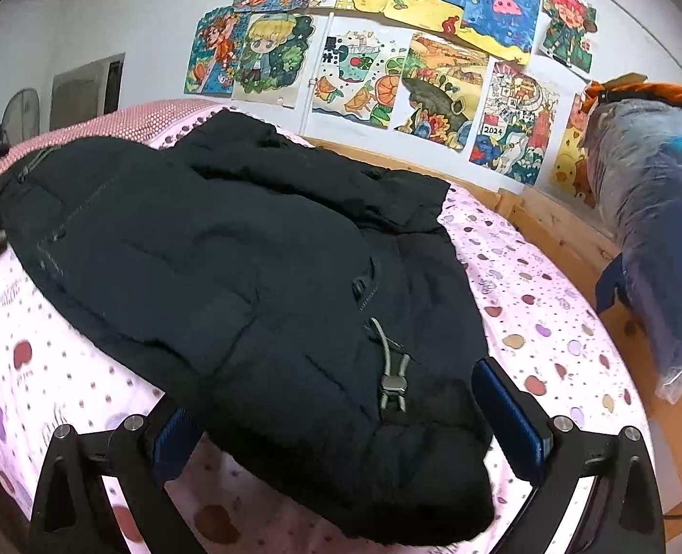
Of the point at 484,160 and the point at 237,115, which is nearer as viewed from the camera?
the point at 237,115

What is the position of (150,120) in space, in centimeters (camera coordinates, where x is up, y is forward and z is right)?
(32.4, 45.9, -40.0)

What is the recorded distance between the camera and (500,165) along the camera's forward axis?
828mm

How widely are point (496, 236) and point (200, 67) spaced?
1156 mm

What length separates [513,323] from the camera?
0.234 meters

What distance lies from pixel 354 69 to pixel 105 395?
0.998 m

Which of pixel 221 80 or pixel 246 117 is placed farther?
pixel 221 80

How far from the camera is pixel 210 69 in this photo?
32.80 inches

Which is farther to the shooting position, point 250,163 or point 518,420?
point 250,163

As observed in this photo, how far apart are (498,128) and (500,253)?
636mm

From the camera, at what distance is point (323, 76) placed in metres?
0.804

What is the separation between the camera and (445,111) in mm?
788

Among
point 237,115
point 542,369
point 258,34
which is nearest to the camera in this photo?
point 542,369

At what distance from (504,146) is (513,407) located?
982 mm

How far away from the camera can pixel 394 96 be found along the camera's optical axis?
79.8 centimetres

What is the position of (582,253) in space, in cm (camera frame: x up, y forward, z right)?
(4.6, 45.1, 48.7)

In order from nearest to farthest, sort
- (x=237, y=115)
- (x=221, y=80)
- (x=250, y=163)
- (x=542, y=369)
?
(x=542, y=369)
(x=250, y=163)
(x=237, y=115)
(x=221, y=80)

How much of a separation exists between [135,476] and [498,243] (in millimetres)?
517

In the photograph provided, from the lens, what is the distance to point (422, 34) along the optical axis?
0.668 m

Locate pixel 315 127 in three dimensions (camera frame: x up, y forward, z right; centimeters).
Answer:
(49.9, 89.9, -8.7)

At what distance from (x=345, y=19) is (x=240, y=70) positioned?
1.339ft

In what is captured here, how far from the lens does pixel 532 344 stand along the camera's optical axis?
0.674 ft

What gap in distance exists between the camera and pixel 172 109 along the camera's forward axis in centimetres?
51.3
